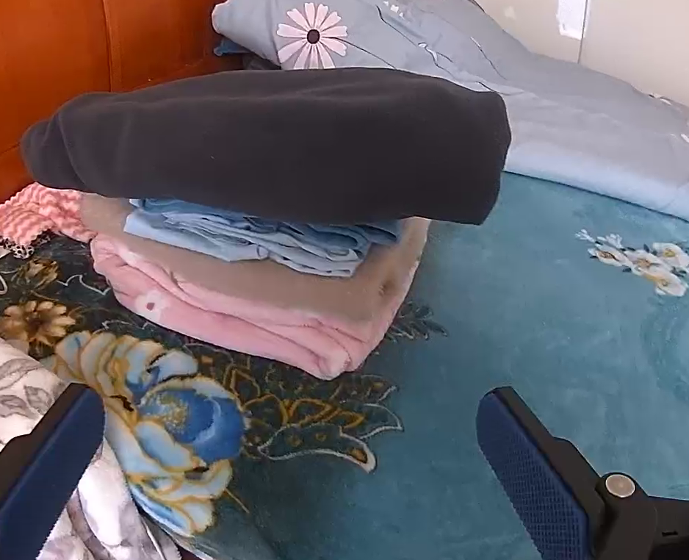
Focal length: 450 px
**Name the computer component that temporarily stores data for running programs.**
RAM

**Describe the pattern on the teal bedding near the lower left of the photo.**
It has a large blue and cream flower with golden-brown outlines and leaves.

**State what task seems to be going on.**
Folding and stacking laundry

**the depth at the bed at pixel (536, 325) (millimetres)? Answer in a sentence.**
The camera is separated from the bed at pixel (536, 325) by 440 mm.

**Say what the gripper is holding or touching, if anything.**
Nothing; its jaws are open and empty

